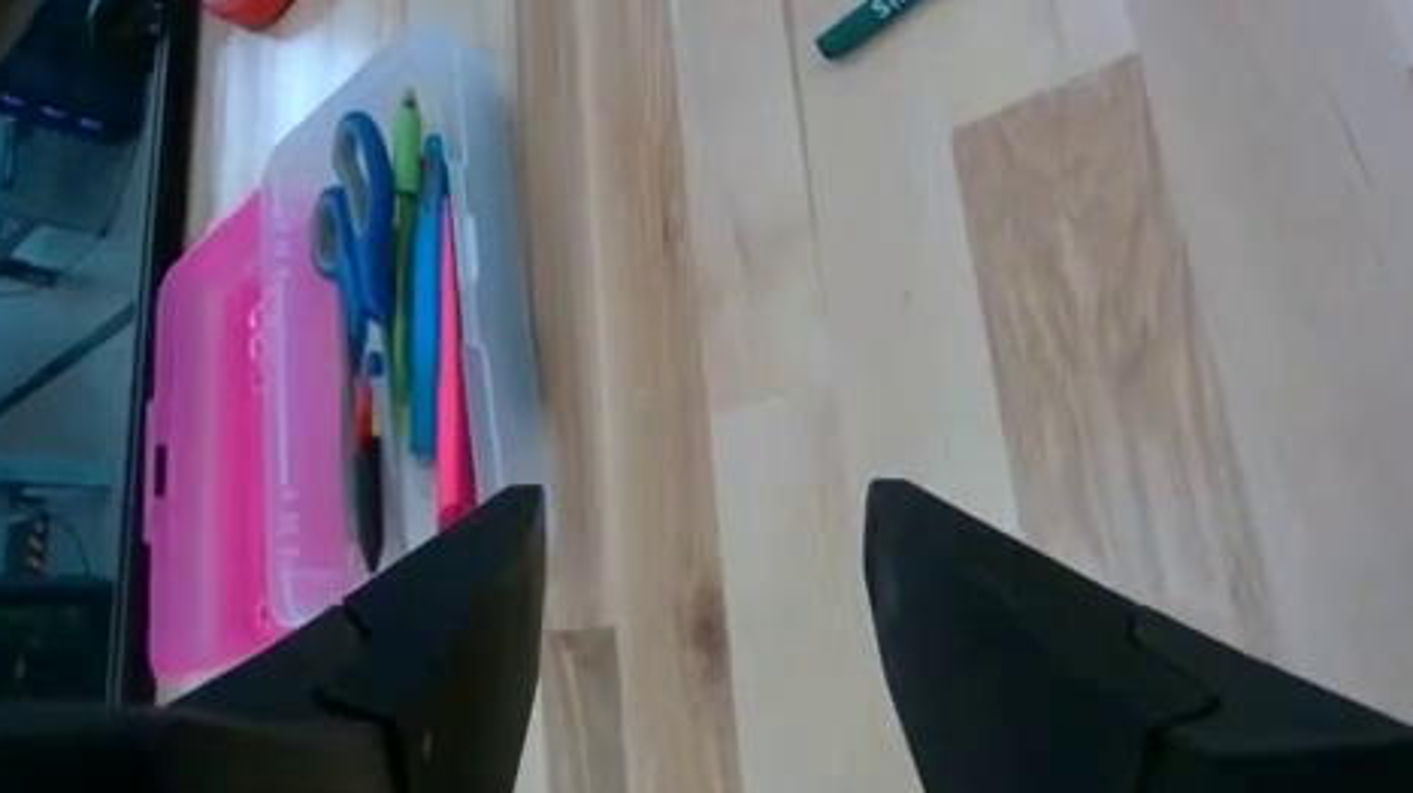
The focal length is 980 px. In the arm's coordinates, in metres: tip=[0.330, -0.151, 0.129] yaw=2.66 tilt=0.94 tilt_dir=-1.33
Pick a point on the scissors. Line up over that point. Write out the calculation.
Scissors: pixel (355, 201)
Spot straight below the gripper: (1111, 590)
Error right in the picture: about -0.262 m
Error up in the picture: about 0.168 m
Picture right, in the arm's axes = (cos(yaw), sin(yaw)) = (cos(2.66), sin(2.66)) = (-0.886, 0.463)
Picture up, in the arm's axes = (-sin(yaw), cos(yaw)) = (-0.463, -0.886)
Move = error right * picture right + error up * picture up = -0.262 * (-0.886, 0.463) + 0.168 * (-0.463, -0.886) = (0.154, -0.270) m
New position = tip + move = (0.330, -0.151) + (0.154, -0.270) = (0.484, -0.421) m
Length of the move = sqrt(0.154^2 + (-0.270)^2) = 0.311 m
Already lined up (within 0.02 m)? 0.311 >= 0.02, so no
